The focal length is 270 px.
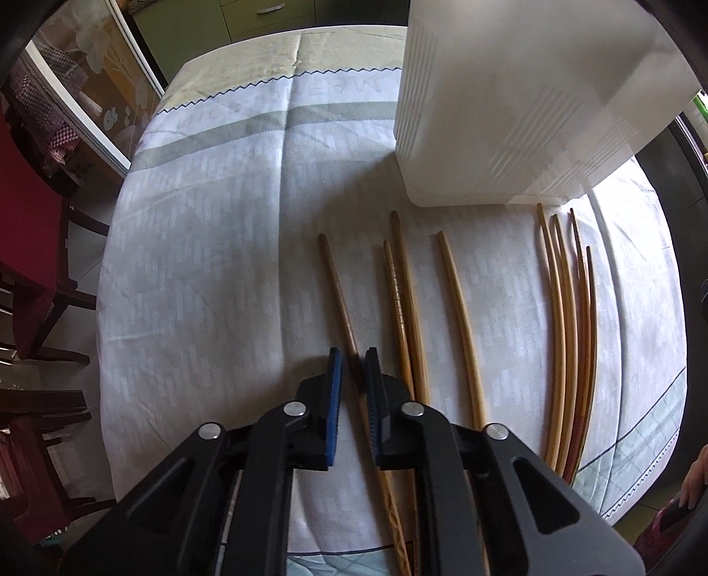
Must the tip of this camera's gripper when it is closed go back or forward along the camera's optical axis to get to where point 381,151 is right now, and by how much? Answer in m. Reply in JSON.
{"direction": "forward", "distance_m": 0.026}

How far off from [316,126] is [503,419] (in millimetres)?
218

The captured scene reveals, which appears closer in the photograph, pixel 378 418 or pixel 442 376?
pixel 378 418

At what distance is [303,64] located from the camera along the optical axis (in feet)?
0.599

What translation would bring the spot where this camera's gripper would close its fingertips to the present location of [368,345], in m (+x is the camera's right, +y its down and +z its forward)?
(0.008, -0.008, 0.001)

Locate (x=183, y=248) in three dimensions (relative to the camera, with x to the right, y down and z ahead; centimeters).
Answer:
(-10.2, -2.5, 14.2)

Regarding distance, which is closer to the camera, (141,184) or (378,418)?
(378,418)

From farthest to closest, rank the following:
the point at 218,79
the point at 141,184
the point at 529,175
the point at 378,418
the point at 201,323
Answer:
the point at 218,79
the point at 141,184
the point at 201,323
the point at 529,175
the point at 378,418

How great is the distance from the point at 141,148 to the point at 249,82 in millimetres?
113

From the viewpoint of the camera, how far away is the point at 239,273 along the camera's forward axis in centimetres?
13.9

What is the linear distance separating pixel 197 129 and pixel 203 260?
0.122 m

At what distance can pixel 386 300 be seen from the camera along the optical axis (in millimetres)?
136

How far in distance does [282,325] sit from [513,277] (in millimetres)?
132

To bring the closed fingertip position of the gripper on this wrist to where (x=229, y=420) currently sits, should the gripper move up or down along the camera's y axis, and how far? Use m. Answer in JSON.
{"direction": "down", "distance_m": 0.034}

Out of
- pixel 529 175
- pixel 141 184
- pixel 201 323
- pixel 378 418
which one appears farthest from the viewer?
pixel 141 184

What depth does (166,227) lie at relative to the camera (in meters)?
0.145

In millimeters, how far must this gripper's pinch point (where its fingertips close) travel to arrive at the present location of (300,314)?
34

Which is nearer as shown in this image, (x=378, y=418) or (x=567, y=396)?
(x=378, y=418)

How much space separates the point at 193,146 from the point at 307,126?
91 mm

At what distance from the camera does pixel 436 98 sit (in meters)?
0.074

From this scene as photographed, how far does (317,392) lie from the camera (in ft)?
0.303

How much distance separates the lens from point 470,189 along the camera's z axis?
12.5 centimetres

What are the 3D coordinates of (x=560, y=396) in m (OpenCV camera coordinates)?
(0.126, 0.064, 0.119)

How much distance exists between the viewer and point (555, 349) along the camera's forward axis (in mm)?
129

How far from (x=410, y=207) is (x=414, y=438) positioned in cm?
12.0

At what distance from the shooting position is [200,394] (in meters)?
0.124

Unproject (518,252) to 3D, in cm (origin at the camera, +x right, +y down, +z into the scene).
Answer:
(10.1, -2.3, 14.2)
